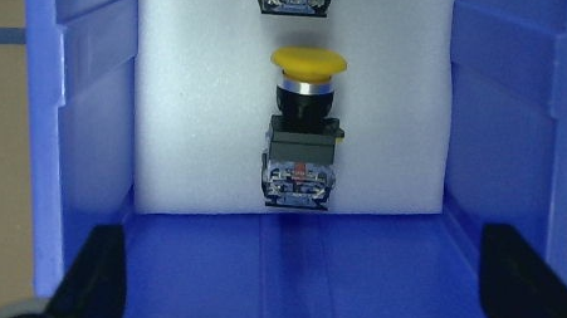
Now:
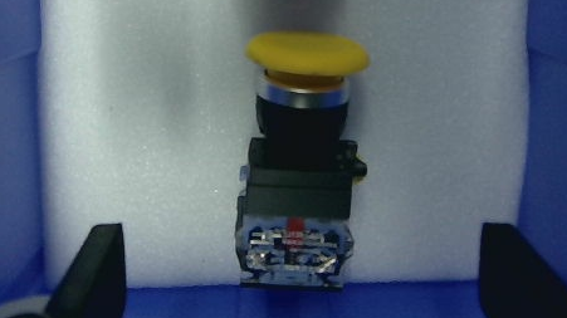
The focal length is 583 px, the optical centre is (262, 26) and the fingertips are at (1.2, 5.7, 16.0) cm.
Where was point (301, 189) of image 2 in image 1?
[303, 145]
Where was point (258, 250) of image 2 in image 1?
[276, 183]
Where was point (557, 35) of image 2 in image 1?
[468, 55]
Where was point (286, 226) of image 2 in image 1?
[294, 168]
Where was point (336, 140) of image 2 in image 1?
[326, 116]
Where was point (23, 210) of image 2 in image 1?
[122, 160]
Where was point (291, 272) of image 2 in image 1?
[296, 197]
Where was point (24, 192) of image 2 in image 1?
[124, 149]
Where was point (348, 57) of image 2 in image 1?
[334, 63]
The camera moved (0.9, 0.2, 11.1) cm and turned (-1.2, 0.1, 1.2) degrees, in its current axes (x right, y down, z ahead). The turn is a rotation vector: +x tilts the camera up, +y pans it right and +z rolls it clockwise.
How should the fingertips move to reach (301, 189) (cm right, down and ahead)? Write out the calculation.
Same point in image 1: (303, 145)
Lens distortion: small
With the camera's turn undone = (303, 145) rotated by (1.2, -0.1, -1.2) degrees = (304, 131)
Shift in y = 131 - 189 = -58 px
Pixels from centre = 131 - 26 = 105 px
Depth = (focal length × move down - pixels from centre × move ahead) / shift = (583 × 0.2 - 105 × 11.1) / (-58) = (116.6 - 1165.5) / (-58) = -1048.9 / (-58) = 18.1 cm
Right of the camera = (x - centre x) × depth / focal length = (301 - 262) × 18.1 / 583 = 1.2 cm
Down from the camera = (y - centre y) × depth / focal length = (189 - 26) × 18.1 / 583 = 5.1 cm
Offset = (right, down, depth) - fingertips = (1.2, 5.1, 18.1) - (1.2, 5.7, 16.0) = (0.0, -0.6, 2.1) cm
If I closed now, would that point be between the fingertips? no
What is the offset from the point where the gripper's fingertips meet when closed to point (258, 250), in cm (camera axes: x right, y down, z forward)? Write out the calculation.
Same point in image 1: (276, 183)
Lens distortion: small
With the camera's turn undone = (276, 183) rotated by (1.2, -0.1, -1.2) degrees = (278, 170)
Shift in y = 170 - 250 = -80 px
Pixels from centre = 170 - 26 = 144 px
Depth = (focal length × move down - pixels from centre × move ahead) / shift = (583 × 0.2 - 144 × 11.1) / (-80) = (116.6 - 1598.4) / (-80) = -1481.8 / (-80) = 18.5 cm
Right of the camera = (x - centre x) × depth / focal length = (258 - 262) × 18.5 / 583 = -0.1 cm
Down from the camera = (y - centre y) × depth / focal length = (250 - 26) × 18.5 / 583 = 7.1 cm
Offset = (right, down, depth) - fingertips = (-0.1, 7.1, 18.5) - (1.2, 5.7, 16.0) = (-1.3, 1.4, 2.5) cm
If I closed now, would that point be between the fingertips? no
